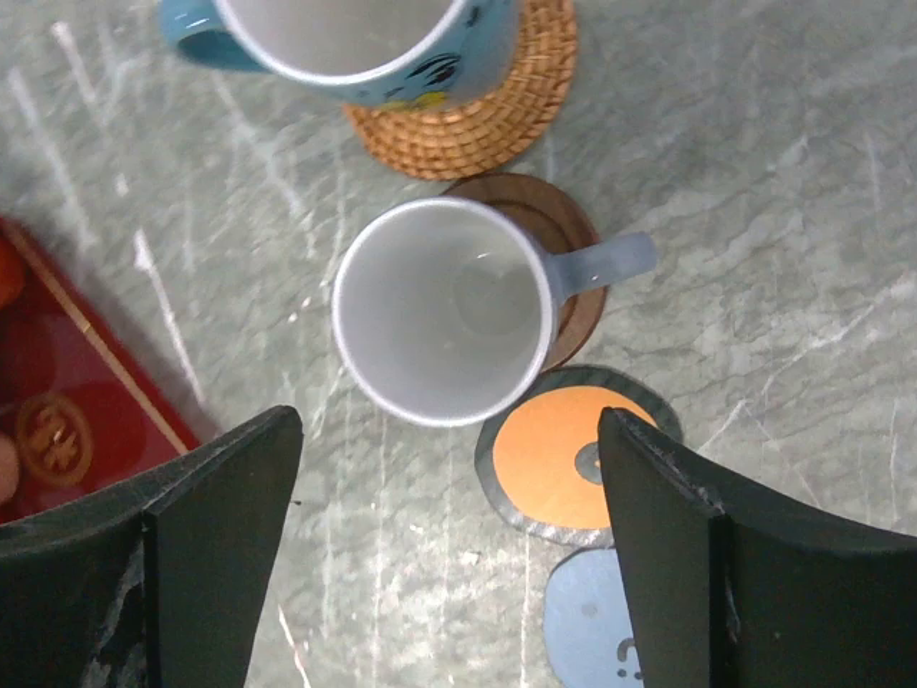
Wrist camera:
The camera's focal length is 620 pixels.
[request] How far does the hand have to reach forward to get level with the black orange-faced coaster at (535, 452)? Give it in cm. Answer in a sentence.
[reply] Moving straight along its axis, the tool tip reaches the level of the black orange-faced coaster at (535, 452) after 6.1 cm.
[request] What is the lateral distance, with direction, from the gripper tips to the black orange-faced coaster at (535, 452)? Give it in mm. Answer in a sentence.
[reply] Laterally, the black orange-faced coaster at (535, 452) lies away from the gripper tips by 34 mm right.
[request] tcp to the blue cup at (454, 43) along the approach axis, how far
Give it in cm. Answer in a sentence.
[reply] The approach depth from the fingertips to the blue cup at (454, 43) is about 8.5 cm.
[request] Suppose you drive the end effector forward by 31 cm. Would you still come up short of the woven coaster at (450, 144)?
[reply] No
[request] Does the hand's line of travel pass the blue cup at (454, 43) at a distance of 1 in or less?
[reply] No
